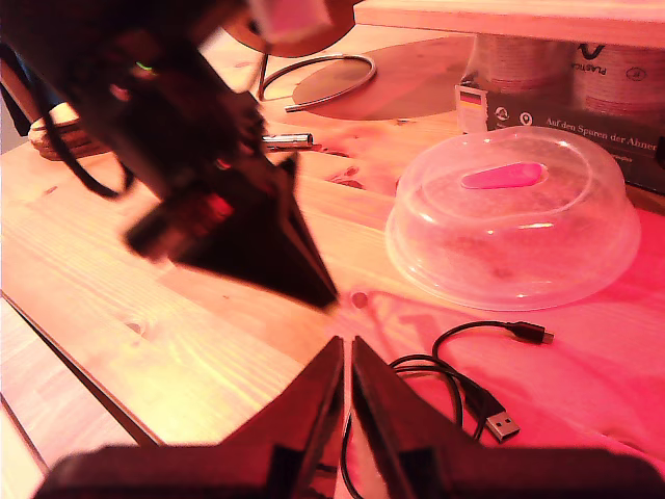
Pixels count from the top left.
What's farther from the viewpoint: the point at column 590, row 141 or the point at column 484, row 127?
The point at column 484, row 127
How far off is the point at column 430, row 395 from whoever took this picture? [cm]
About 28.6 cm
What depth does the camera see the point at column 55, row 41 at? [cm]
About 18.7 cm
